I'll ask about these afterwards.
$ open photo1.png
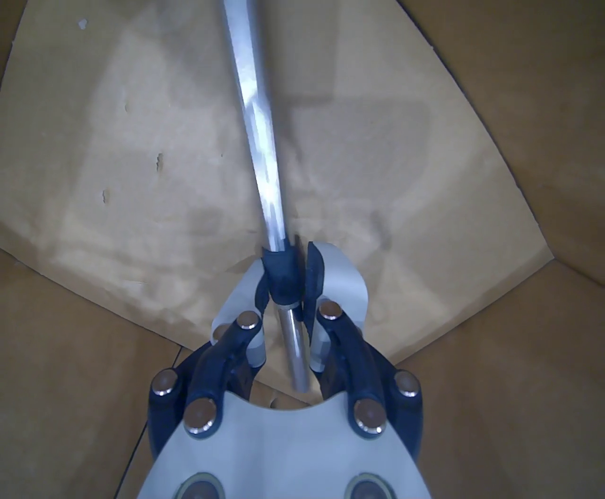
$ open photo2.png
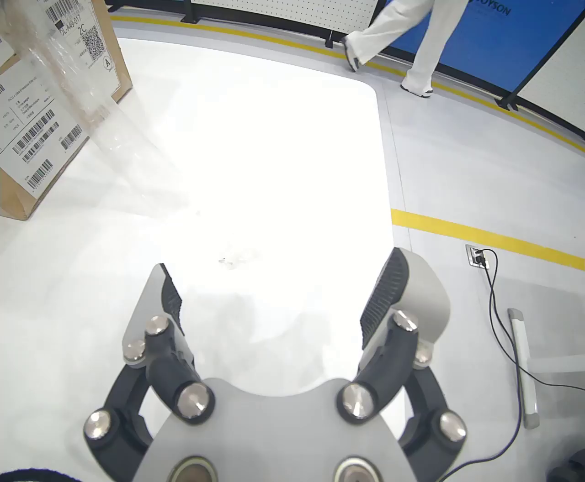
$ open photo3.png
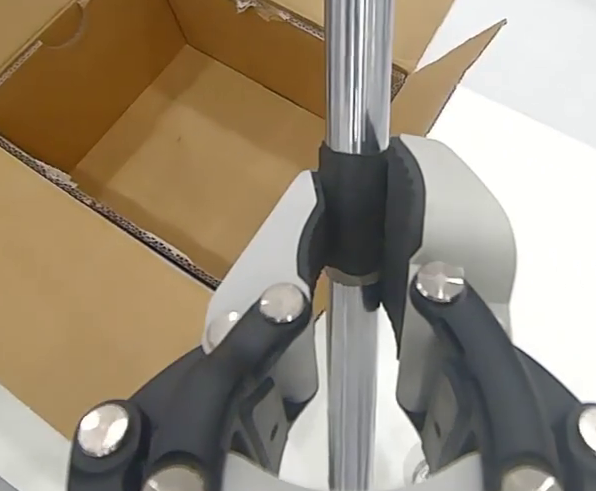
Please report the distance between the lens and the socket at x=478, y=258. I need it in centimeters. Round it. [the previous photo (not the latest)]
108 cm or so.
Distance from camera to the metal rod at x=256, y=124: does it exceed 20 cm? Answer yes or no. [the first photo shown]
no
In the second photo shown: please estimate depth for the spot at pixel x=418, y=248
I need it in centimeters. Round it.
Depth: 104 cm.
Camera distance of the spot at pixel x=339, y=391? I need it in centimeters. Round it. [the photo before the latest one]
The depth is 6 cm.
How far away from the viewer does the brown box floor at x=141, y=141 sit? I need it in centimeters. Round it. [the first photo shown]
It's 10 cm away.
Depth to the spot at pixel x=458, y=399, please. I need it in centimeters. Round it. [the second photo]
Depth: 76 cm.
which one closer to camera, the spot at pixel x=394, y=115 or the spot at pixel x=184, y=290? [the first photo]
It looks like the spot at pixel x=394, y=115 is nearer.
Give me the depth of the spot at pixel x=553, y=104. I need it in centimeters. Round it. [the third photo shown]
Around 119 cm.
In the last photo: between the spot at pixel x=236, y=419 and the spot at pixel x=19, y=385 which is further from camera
The spot at pixel x=19, y=385, it's more distant.
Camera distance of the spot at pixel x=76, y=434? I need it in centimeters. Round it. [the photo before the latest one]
Maybe 14 cm.
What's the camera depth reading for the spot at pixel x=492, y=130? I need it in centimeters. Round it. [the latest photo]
It's 53 cm away.
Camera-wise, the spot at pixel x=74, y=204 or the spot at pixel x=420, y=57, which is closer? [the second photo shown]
Closer: the spot at pixel x=74, y=204
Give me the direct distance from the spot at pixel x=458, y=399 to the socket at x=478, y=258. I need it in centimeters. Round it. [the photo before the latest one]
My estimate is 68 cm.
